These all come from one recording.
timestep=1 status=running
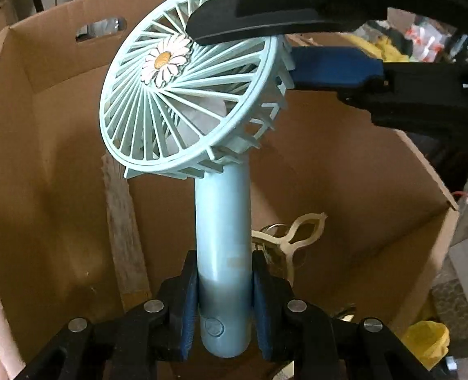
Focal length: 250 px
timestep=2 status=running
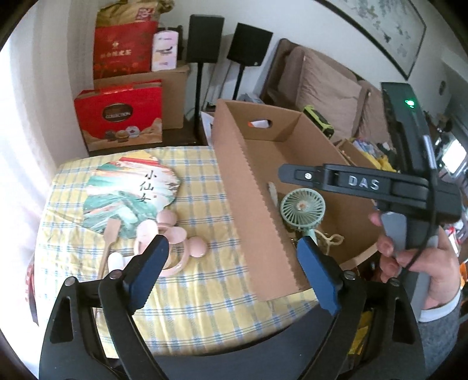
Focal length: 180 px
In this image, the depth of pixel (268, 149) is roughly 46.7 centimeters.
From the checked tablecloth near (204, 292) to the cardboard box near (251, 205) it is 14.1 centimeters.
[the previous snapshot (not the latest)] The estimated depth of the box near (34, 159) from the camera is 16.9 centimeters.
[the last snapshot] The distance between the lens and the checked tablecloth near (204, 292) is 22.2 centimeters.
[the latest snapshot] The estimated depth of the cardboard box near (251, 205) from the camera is 23.8 centimeters.
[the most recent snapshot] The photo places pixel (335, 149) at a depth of 35.1 centimeters.
